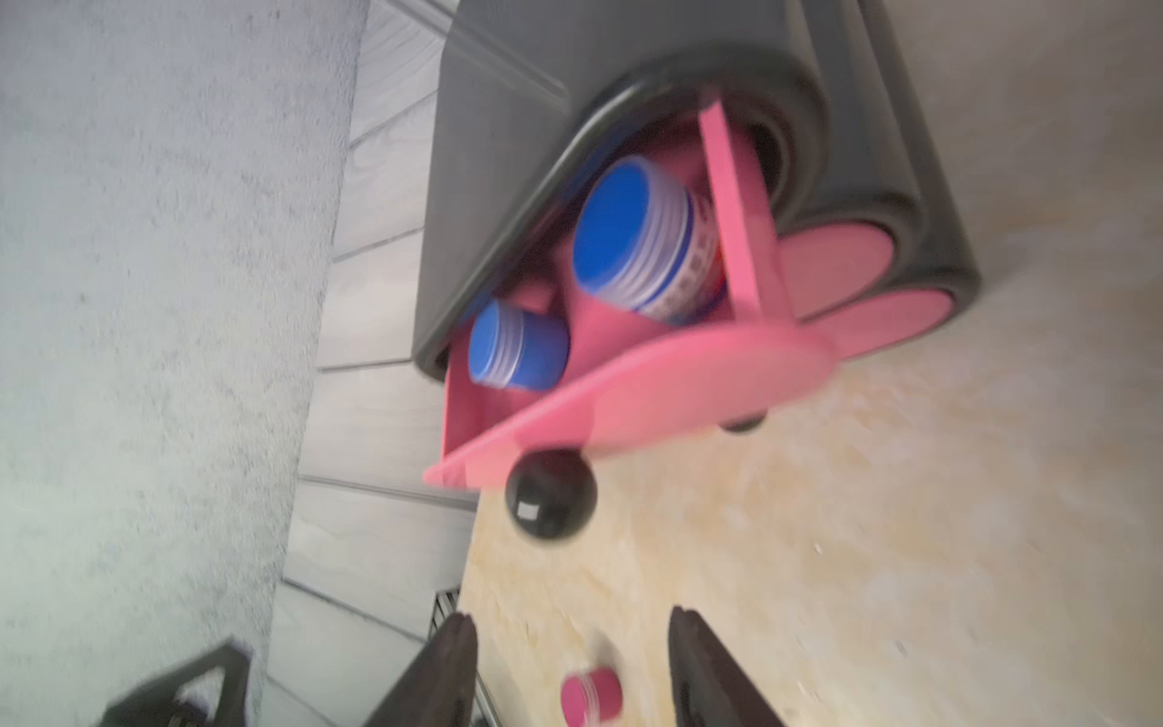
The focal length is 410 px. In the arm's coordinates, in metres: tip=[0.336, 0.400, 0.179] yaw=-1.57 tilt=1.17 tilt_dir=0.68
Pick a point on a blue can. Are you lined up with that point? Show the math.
Blue can: at (518, 341)
Spot straight below the gripper: (878, 582)
Error right in the picture ≈ -0.035 m
Error up in the picture ≈ 0.079 m
Picture right, in the arm's axes = (cos(yaw), sin(yaw)) = (cos(-1.57), sin(-1.57)) = (0.001, -1.000)
Picture up, in the arm's axes = (-sin(yaw), cos(yaw)) = (1.000, 0.001)
Move = error right × picture right + error up × picture up = -0.035 × (0.001, -1.000) + 0.079 × (1.000, 0.001) = (0.079, 0.035) m
New position = tip + move = (0.336, 0.400) + (0.079, 0.035) = (0.415, 0.435) m
Length of the move = √(0.079² + 0.035²) = 0.086 m
Lined up (within 0.02 m)? 0.086 ≥ 0.02, so no
